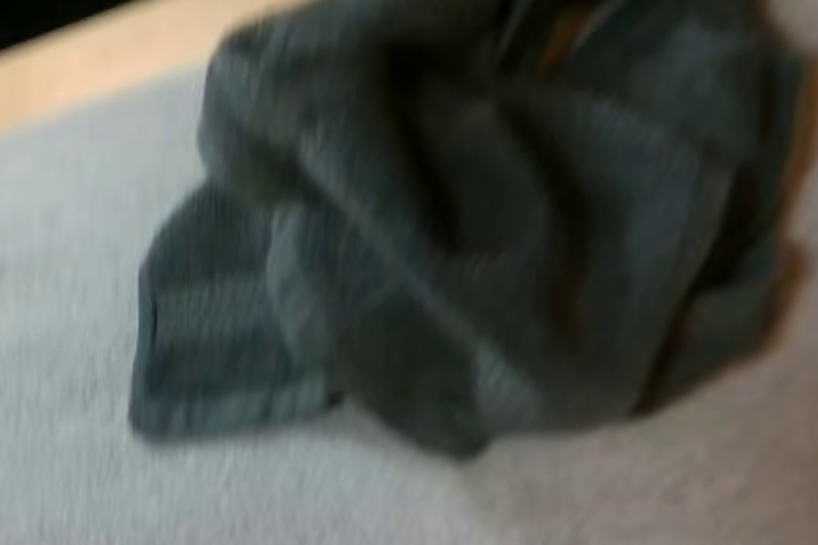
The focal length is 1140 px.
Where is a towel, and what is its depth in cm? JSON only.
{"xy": [498, 193], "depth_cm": 39.2}
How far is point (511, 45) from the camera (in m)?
0.432
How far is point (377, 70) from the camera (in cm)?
40.0
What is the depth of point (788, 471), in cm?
36.3
